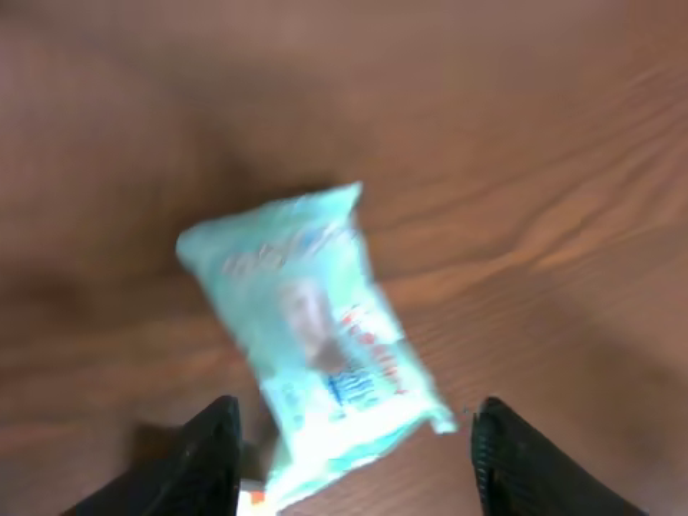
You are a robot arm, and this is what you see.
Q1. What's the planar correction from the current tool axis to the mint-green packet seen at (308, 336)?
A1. left 0.018 m, down 0.042 m

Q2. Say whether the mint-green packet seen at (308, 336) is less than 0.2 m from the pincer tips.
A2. yes

